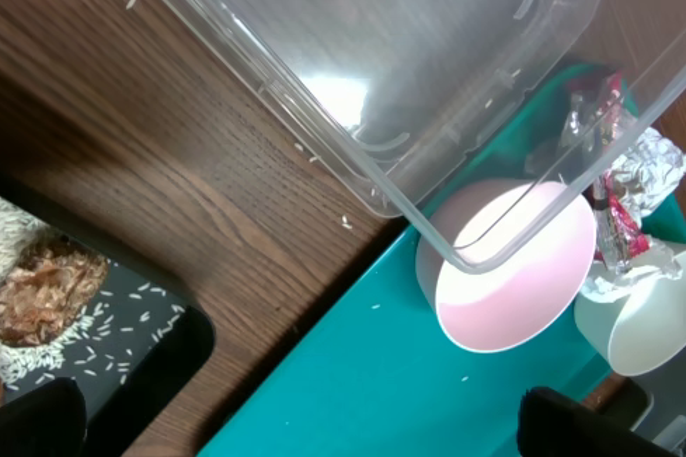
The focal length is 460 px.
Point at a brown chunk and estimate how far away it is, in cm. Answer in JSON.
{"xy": [54, 281], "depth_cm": 21.8}
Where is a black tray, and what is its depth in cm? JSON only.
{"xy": [125, 407], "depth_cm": 27.5}
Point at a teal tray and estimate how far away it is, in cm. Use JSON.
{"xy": [378, 415], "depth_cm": 37.1}
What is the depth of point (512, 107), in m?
0.292
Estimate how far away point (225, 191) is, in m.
0.254
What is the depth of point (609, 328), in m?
0.346
